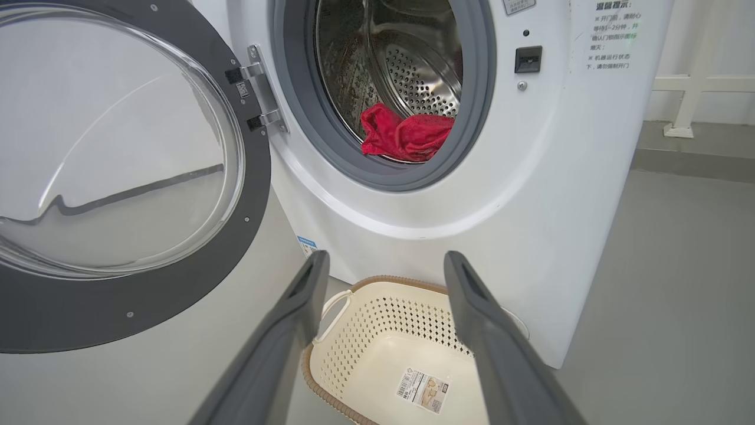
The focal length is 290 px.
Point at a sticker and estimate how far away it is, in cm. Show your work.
Location: (423, 390)
Edges: (401, 381), (444, 398)
Size in pixels = √((444 - 401)² + (398 - 381)²) = 46 px
Real size ≈ 7.5 cm
Distance from the camera = focal length × real size / size in pixels = 290 × 7.5 / 46 = 47.3 cm
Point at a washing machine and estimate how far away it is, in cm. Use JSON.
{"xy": [512, 190], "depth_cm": 33.0}
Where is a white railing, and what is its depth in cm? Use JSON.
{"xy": [696, 83], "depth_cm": 73.5}
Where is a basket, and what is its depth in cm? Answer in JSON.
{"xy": [389, 368], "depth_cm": 52.3}
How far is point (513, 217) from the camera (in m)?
0.345
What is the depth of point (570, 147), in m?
0.268
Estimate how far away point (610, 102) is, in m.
0.232
